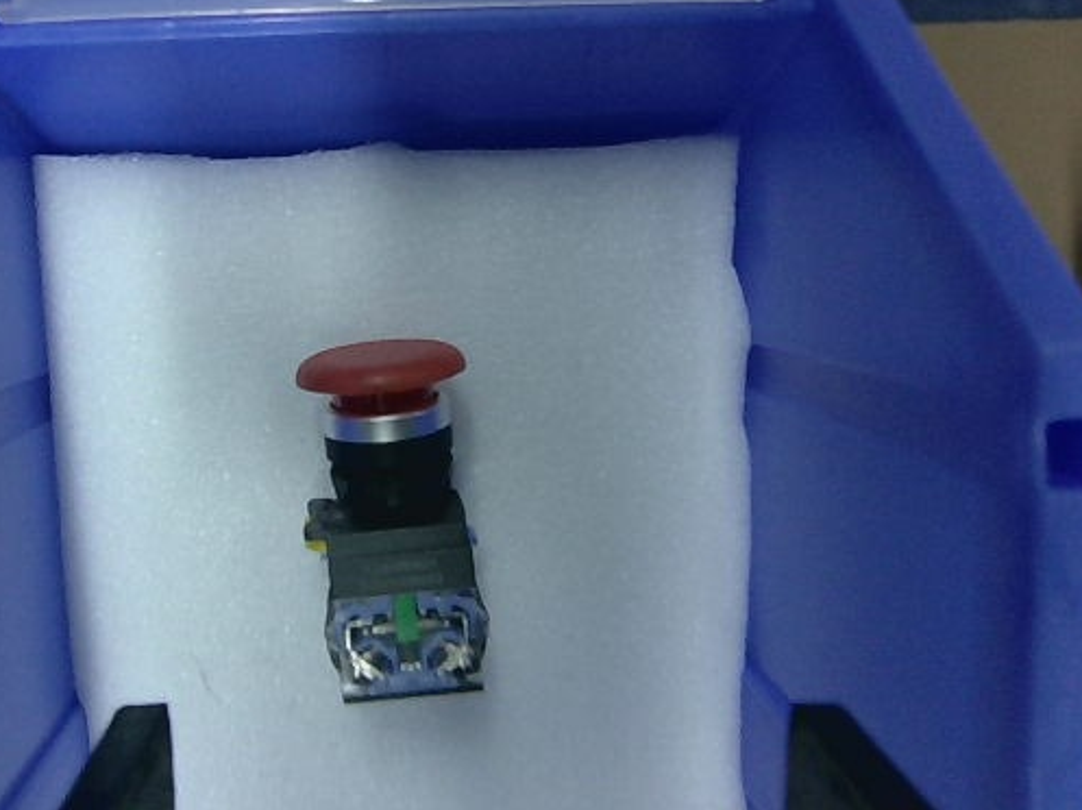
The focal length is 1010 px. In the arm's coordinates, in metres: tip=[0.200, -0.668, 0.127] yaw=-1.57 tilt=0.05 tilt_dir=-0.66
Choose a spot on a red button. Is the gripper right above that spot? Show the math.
Red button: at (388, 512)
Spot straight below the gripper: (457, 593)
Error right in the image: about -0.015 m
Error up in the image: about 0.018 m
Image right, in the arm's axes = (cos(yaw), sin(yaw)) = (cos(-1.57), sin(-1.57)) = (0.001, -1.000)
Image up, in the arm's axes = (-sin(yaw), cos(yaw)) = (1.000, 0.001)
Move = error right * image right + error up * image up = -0.015 * (0.001, -1.000) + 0.018 * (1.000, 0.001) = (0.018, 0.015) m
Target = tip + move = (0.200, -0.668) + (0.018, 0.015) = (0.218, -0.653) m
Length of the move = sqrt(0.018^2 + 0.015^2) = 0.023 m
Lined up (within 0.02 m)? 0.023 >= 0.02, so no
